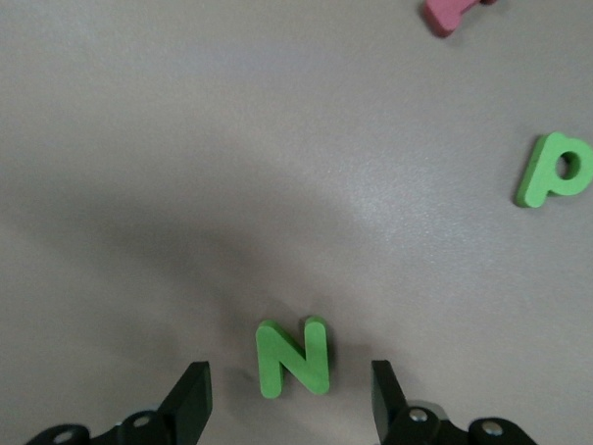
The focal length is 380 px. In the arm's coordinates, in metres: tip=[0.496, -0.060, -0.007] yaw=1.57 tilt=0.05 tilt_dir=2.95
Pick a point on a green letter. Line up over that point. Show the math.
Green letter: pixel (277, 348)
Going straight down, the gripper lands at: (290, 374)
Gap right in the picture ≈ -0.005 m
Gap up in the picture ≈ 0.014 m
Picture right, in the arm's axes = (cos(yaw), sin(yaw)) = (cos(1.57), sin(1.57)) = (0.001, 1.000)
Picture up, in the arm's axes = (-sin(yaw), cos(yaw)) = (-1.000, 0.001)
Move = gap right × picture right + gap up × picture up = -0.005 × (0.001, 1.000) + 0.014 × (-1.000, 0.001) = (-0.014, -0.005) m
Goal = tip + move = (0.496, -0.060) + (-0.014, -0.005) = (0.482, -0.065) m
Length of the move = √((-0.014)² + (-0.005)²) = 0.015 m
Already lined up (within 0.02 m)? 0.015 < 0.02, so yes
